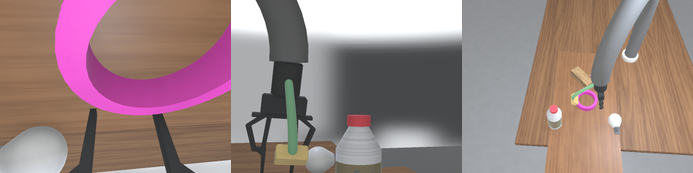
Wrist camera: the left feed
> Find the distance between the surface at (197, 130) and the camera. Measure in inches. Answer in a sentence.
The surface at (197, 130) sits 9.2 in from the camera.
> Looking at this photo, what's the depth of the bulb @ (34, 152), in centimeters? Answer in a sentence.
From where the picture was taken, the bulb @ (34, 152) is about 12.3 cm away.
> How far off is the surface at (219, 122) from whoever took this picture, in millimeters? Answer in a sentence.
Looking through the camera, the surface at (219, 122) is about 202 mm away.
